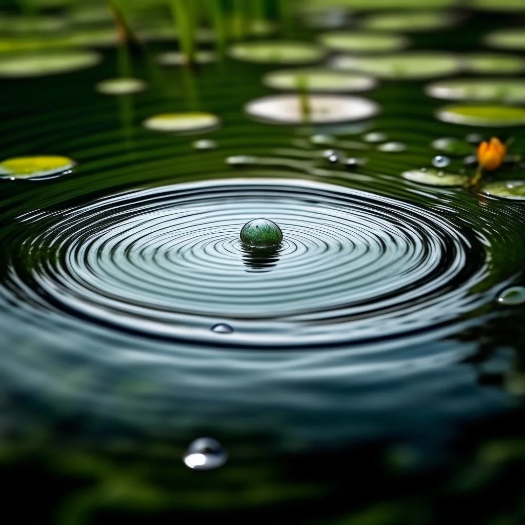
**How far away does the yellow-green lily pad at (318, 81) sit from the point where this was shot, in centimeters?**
Approx. 82.3 cm

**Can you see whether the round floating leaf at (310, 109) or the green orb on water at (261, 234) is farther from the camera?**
The round floating leaf

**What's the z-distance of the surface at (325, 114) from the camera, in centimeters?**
Approx. 74.2 cm

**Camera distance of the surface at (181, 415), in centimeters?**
Approx. 43.8 cm

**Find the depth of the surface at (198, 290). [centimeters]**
Approx. 49.7 cm

